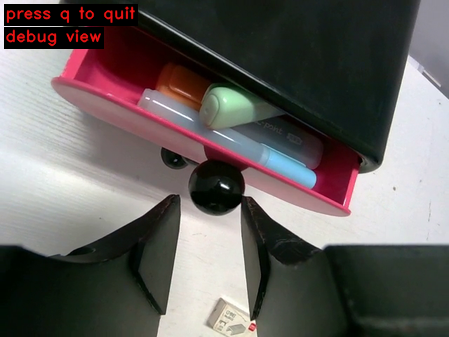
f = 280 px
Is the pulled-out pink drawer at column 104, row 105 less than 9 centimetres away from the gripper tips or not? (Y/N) Y.
